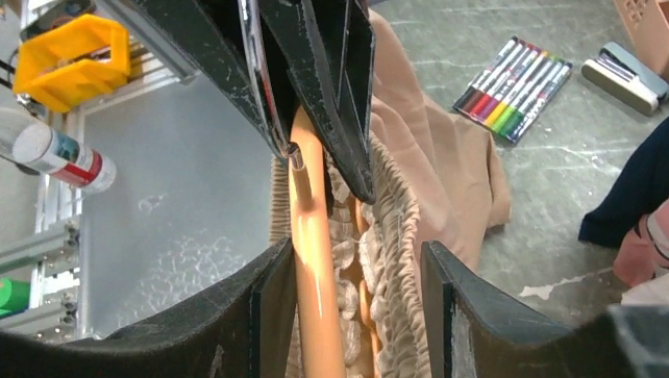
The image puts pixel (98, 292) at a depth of 27.4 inches.
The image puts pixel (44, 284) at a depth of 28.9 inches.
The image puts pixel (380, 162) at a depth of 8.1 inches.
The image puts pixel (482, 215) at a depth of 20.6 inches.
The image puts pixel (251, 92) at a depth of 6.2 inches.
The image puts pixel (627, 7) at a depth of 22.6 inches.
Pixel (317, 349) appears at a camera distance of 4.9 inches.
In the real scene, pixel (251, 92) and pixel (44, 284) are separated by 28.8 inches, point to point.
